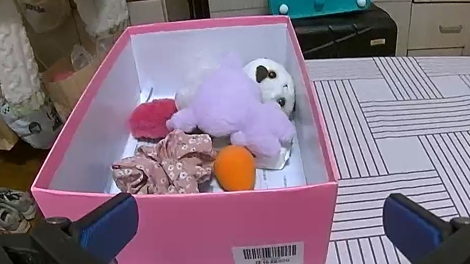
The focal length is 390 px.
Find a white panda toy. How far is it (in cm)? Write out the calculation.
Location: (276, 85)
Endpoints: (258, 58), (292, 114)
Span in the image = √((292 − 258)² + (114 − 58)²) = 66 px
Physical span ≈ 7.1 cm
Depth = focal length × physical span / span in the image = 390 × 7.1 / 66 = 42.0 cm
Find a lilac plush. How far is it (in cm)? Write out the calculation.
Location: (225, 106)
Endpoints: (197, 87), (271, 156)
Span in the image = √((271 − 197)² + (156 − 87)²) = 101 px
Physical span ≈ 9.8 cm
Depth = focal length × physical span / span in the image = 390 × 9.8 / 101 = 37.8 cm
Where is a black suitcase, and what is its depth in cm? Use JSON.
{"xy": [368, 32], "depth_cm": 104.6}
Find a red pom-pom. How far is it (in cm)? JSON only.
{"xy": [148, 120], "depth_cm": 42.0}
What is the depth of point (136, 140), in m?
0.44
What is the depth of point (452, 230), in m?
0.10
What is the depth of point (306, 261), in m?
0.27
